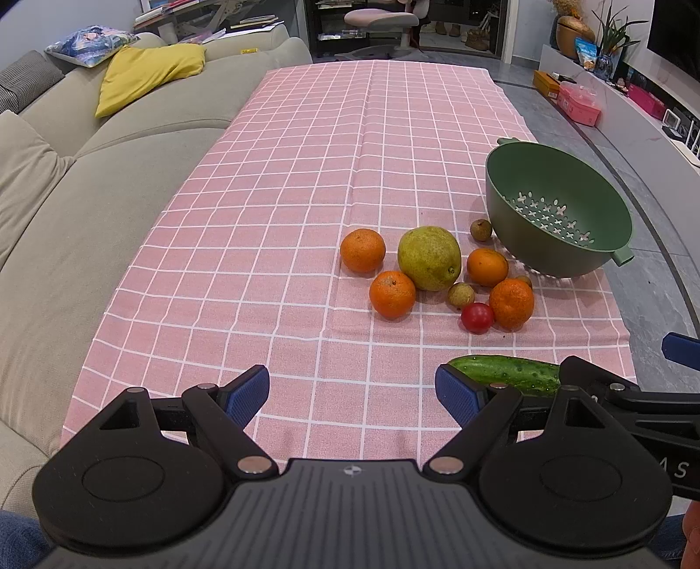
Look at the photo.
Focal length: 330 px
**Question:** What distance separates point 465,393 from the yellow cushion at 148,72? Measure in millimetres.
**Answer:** 1366

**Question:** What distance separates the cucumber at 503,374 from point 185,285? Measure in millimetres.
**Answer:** 350

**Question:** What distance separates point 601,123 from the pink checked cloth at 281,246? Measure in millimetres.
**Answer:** 2111

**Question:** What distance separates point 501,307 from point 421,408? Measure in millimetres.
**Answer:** 119

